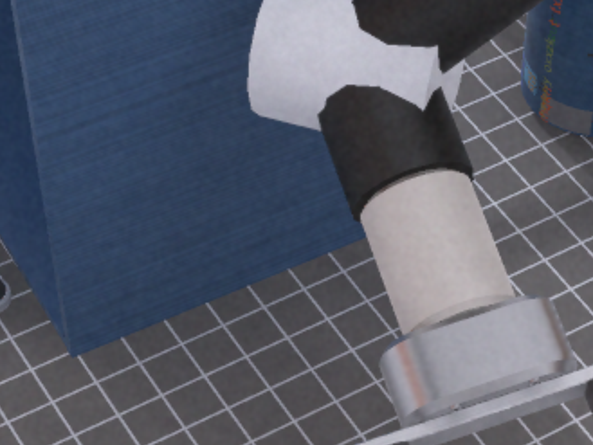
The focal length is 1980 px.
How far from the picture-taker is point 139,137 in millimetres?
930

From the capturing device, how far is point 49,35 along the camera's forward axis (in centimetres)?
86.1

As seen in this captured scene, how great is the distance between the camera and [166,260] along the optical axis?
1.00 m

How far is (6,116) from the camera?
1.12 metres

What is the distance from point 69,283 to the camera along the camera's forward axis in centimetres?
97.4

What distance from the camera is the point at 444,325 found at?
2.630ft
